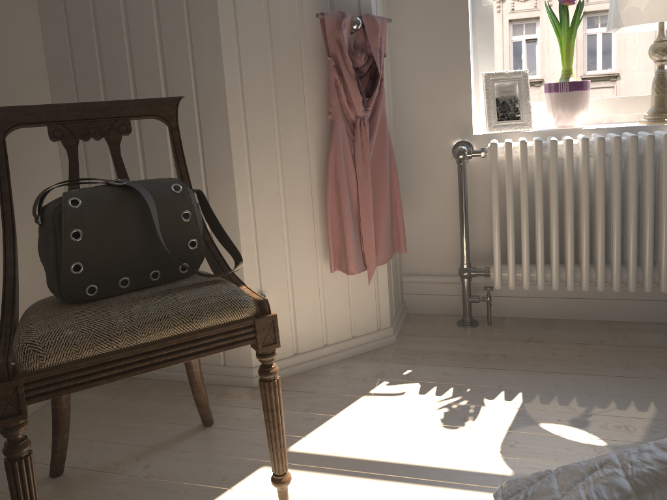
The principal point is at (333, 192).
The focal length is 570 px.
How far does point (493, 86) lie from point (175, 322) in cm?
149

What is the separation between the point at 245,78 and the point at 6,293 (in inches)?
33.1

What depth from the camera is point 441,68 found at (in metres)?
2.10

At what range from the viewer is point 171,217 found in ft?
4.02

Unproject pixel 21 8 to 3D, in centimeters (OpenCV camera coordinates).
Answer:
(-93, -55, 172)

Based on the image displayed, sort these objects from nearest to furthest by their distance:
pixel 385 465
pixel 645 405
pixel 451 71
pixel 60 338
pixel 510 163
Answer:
pixel 60 338 < pixel 385 465 < pixel 645 405 < pixel 510 163 < pixel 451 71

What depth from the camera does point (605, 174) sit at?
201 cm

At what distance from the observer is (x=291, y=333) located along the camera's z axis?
183 centimetres

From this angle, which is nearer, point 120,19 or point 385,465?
point 385,465

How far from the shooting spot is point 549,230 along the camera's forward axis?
79.3 inches

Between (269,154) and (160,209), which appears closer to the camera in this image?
(160,209)

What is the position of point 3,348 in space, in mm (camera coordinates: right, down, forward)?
(-596, 283, 1038)

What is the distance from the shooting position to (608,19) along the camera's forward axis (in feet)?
6.60

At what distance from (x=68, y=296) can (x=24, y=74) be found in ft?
2.99

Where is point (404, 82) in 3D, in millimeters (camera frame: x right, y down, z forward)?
(266, -410, 2146)

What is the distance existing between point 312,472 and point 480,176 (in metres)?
1.22

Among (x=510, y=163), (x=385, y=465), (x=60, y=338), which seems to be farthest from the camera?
(x=510, y=163)

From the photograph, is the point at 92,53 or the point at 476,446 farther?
the point at 92,53

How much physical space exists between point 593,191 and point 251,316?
53.2 inches

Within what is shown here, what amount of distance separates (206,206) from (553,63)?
1.55 m

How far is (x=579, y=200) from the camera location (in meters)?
1.97

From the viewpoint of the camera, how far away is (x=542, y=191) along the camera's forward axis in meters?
1.92

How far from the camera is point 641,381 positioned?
1.64m
